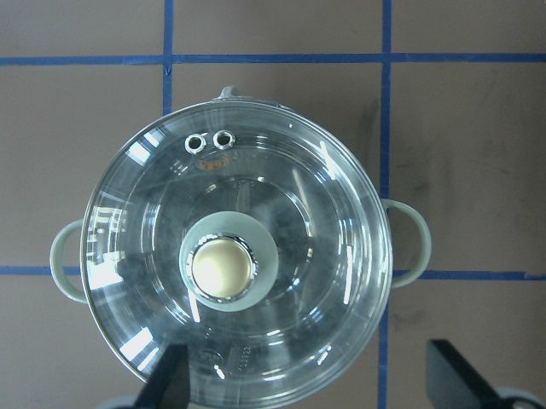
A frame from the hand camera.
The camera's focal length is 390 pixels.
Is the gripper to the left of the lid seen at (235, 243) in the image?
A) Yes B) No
B)
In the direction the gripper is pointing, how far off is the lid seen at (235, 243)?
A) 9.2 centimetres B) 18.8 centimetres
A)
